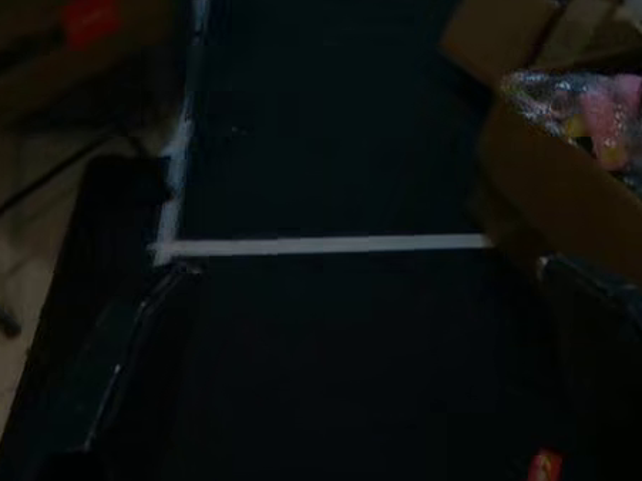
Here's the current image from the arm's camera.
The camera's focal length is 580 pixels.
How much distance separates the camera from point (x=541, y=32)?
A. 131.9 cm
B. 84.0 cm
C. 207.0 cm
A. 131.9 cm
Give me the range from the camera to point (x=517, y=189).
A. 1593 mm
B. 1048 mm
B. 1048 mm
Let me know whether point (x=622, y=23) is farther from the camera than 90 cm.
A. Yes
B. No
A. Yes
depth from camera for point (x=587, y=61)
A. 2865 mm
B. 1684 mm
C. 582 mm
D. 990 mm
D. 990 mm
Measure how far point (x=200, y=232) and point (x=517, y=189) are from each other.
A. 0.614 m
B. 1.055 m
A. 0.614 m
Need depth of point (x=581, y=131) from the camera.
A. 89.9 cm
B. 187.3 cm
A. 89.9 cm
